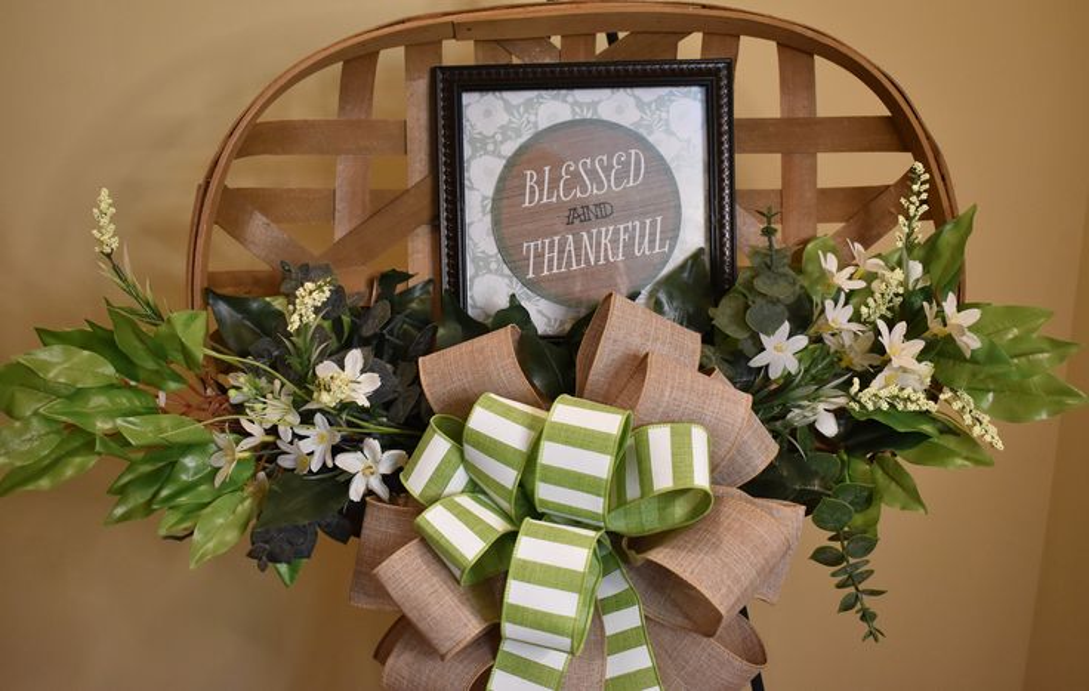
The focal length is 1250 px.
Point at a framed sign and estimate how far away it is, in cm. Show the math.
Pixel: (580, 182)
Edges: (441, 215), (731, 144)
Size in pixels = √((731 - 441)² + (215 - 144)²) = 299 px
True size ≈ 21.9 cm
Depth = focal length × true size / size in pixels = 1250 × 21.9 / 299 = 91.6 cm
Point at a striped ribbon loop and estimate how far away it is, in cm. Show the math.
Pixel: (662, 480)
Edges: (628, 534), (696, 425)
Size in pixels = √((696 - 628)² + (534 - 425)²) = 128 px
True size ≈ 8.1 cm
Depth = focal length × true size / size in pixels = 1250 × 8.1 / 128 = 79.1 cm
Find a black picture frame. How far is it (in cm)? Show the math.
Pixel: (583, 80)
Edges: (438, 148), (731, 139)
Size in pixels = √((731 - 438)² + (148 - 139)²) = 293 px
True size ≈ 21.4 cm
Depth = focal length × true size / size in pixels = 1250 × 21.4 / 293 = 91.3 cm
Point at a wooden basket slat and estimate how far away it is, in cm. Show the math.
Pixel: (420, 154)
Edges: (420, 45), (423, 275)
Size in pixels = √((423 - 420)² + (275 - 45)²) = 230 px
True size ≈ 17.2 cm
Depth = focal length × true size / size in pixels = 1250 × 17.2 / 230 = 93.5 cm
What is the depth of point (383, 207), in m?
0.93
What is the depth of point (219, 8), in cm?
110.4
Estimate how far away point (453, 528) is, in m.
0.78
